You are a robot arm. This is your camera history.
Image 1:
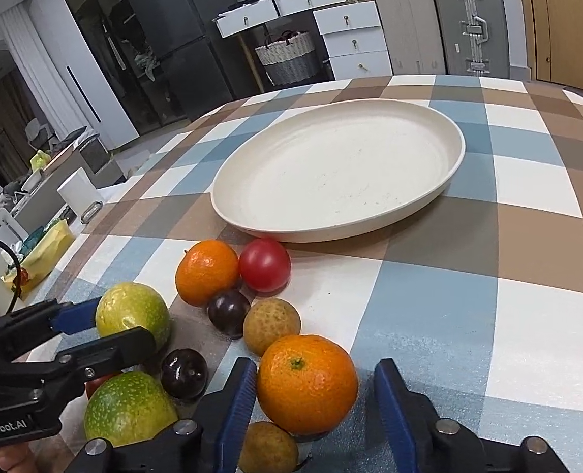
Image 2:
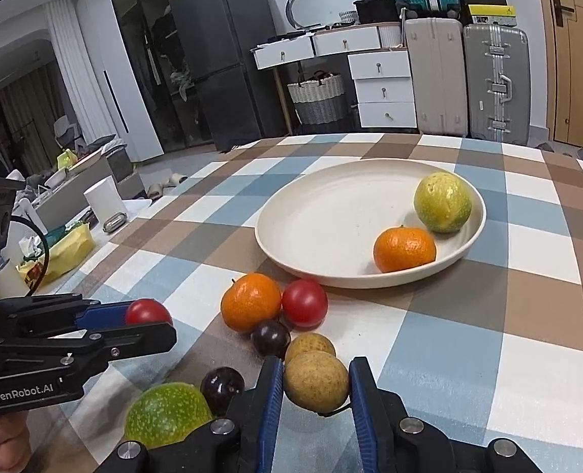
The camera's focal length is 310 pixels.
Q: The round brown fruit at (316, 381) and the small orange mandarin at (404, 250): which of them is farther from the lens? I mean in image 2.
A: small orange mandarin
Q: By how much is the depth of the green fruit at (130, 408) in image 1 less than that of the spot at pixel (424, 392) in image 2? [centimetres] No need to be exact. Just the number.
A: 3
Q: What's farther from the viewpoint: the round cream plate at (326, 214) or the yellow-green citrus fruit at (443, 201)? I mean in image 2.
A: round cream plate
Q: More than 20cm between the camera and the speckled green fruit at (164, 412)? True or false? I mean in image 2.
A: False
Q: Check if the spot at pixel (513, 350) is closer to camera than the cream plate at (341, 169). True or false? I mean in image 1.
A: True
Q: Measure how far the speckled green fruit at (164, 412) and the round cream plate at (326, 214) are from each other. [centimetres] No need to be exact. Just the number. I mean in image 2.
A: 23
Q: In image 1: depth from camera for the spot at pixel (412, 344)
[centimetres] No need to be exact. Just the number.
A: 12
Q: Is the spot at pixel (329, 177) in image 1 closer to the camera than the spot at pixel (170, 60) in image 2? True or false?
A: True
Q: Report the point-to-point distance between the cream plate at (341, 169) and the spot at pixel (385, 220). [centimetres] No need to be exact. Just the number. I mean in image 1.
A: 9
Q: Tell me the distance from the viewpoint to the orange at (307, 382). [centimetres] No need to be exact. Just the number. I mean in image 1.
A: 10
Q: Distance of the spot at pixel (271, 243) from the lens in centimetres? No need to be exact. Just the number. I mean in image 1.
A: 17
